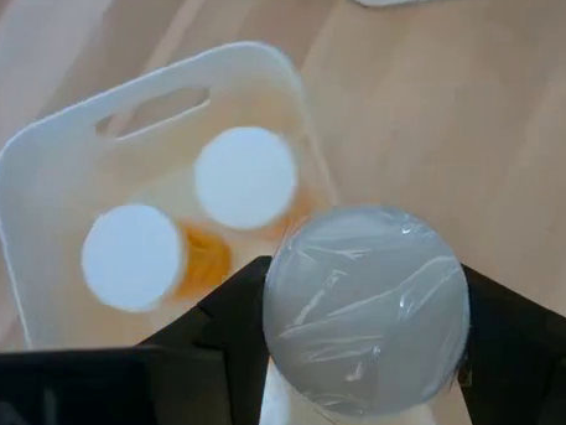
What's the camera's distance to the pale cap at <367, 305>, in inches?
3 inches
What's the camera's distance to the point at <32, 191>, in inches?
8 inches
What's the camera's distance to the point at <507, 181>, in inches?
9 inches
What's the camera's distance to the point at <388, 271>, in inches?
3 inches
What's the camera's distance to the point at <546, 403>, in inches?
2 inches
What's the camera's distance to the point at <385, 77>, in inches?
10 inches
